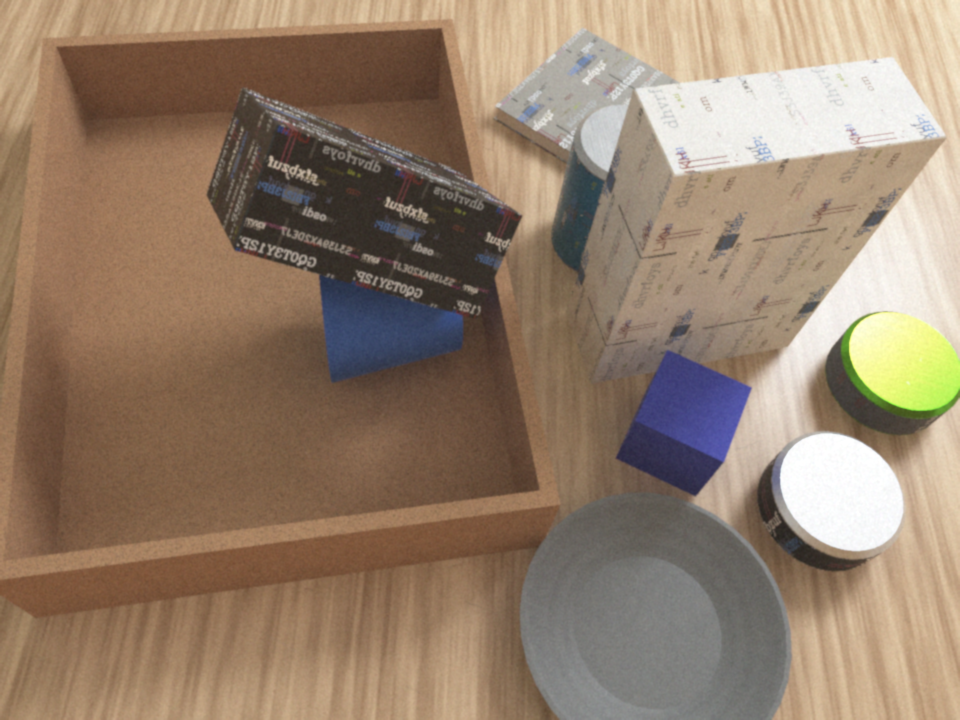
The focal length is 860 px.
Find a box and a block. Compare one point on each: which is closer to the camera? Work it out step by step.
Box: pixel (356, 208), depth ~ 45.3 cm
Block: pixel (684, 423), depth ~ 52.9 cm
Comparison: 45.3 < 52.9
Answer: box
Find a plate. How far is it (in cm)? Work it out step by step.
Position in the image: (653, 616)
Opposite edges: (520, 606), (784, 606)
Apparent size = 784 - 520 = 264 px
True size ~ 15.8 cm
Distance from the camera = focal length * true size / apparent size = 860 * 15.8 / 264 = 51.5 cm
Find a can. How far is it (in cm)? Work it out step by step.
Position in the image: (893, 373)
Opposite edges: (848, 328), (938, 418)
Apparent size = sqrt((938 - 848)**2 + (418 - 328)**2) = 127 px
True size ~ 8.3 cm
Distance from the camera = focal length * true size / apparent size = 860 * 8.3 / 127 = 56.2 cm
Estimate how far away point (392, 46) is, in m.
0.672
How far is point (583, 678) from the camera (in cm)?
49.9
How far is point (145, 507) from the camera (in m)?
0.533
